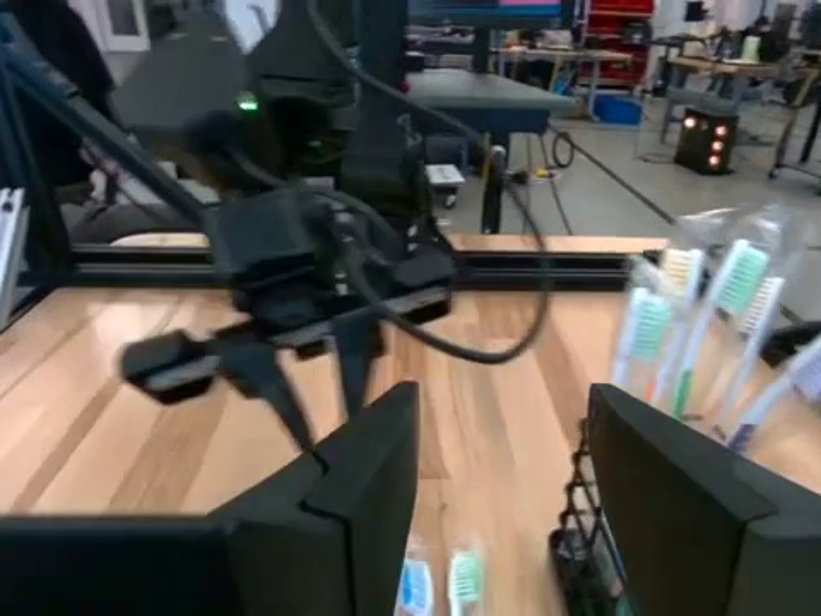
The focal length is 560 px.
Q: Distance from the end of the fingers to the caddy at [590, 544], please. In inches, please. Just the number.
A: 8.9
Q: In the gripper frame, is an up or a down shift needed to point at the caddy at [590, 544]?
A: down
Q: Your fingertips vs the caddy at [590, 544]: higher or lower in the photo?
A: higher
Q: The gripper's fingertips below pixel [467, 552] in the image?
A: no
